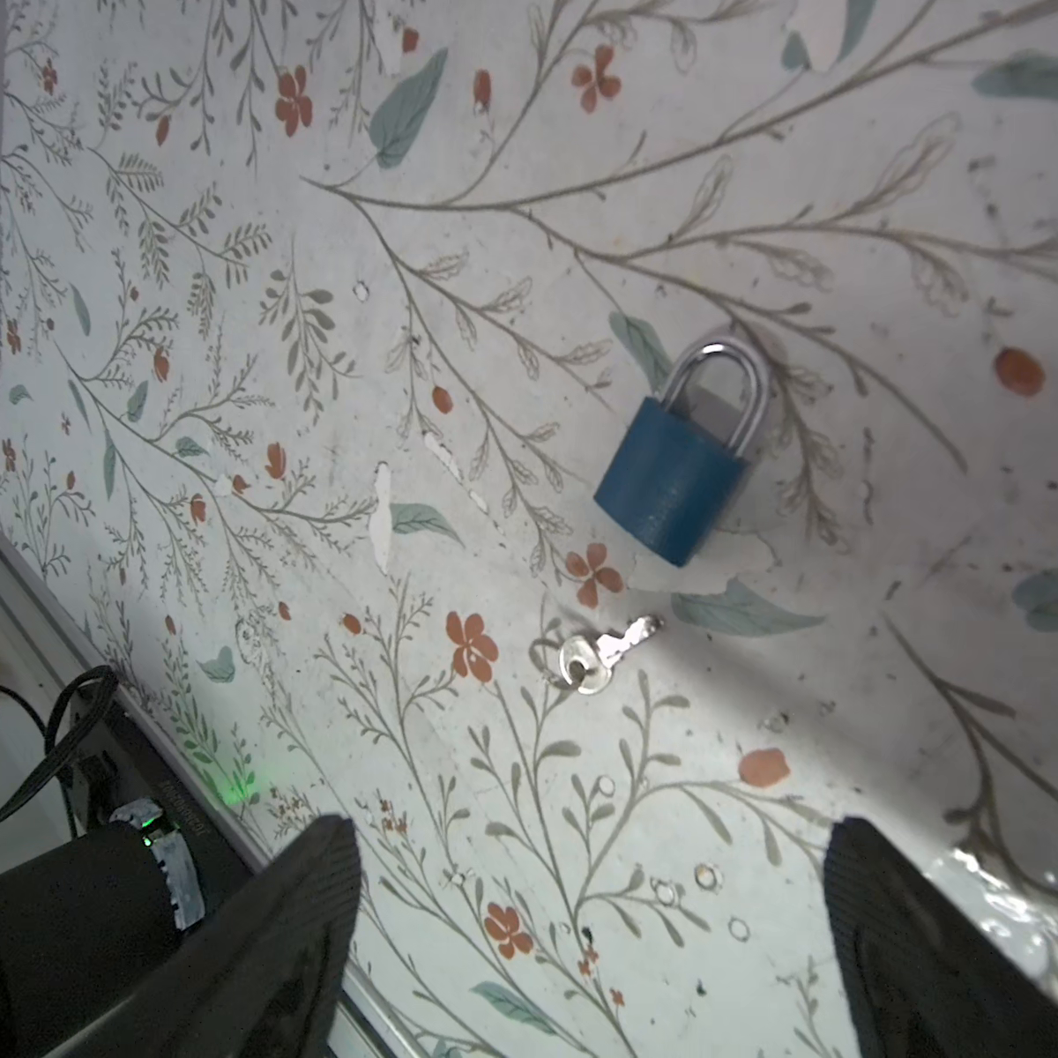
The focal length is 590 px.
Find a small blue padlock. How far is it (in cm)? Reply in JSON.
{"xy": [673, 475], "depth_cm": 11.9}
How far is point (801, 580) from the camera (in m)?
0.118
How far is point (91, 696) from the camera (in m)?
0.288
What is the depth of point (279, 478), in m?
0.204
